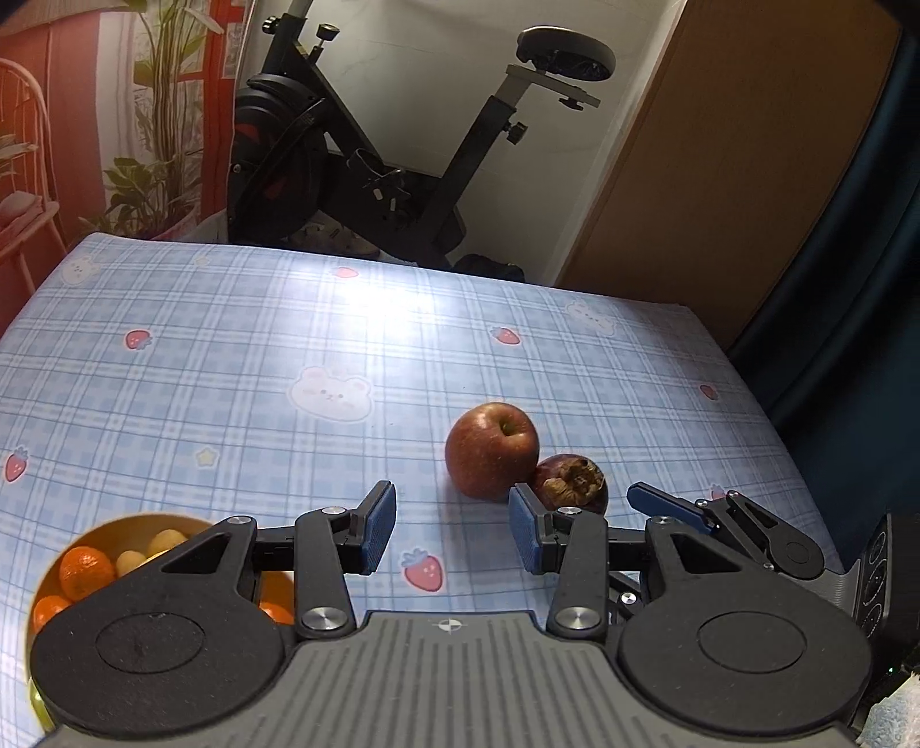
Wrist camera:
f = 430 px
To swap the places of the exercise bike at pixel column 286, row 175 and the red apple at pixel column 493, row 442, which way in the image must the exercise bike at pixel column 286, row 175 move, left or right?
right
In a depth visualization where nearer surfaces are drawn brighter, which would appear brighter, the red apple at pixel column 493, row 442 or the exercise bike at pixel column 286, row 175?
the red apple
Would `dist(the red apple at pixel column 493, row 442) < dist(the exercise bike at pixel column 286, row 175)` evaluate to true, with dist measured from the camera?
yes
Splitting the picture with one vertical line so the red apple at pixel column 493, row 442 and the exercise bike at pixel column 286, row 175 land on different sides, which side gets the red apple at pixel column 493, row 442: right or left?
right
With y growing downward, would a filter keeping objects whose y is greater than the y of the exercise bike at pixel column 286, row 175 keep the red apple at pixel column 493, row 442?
yes
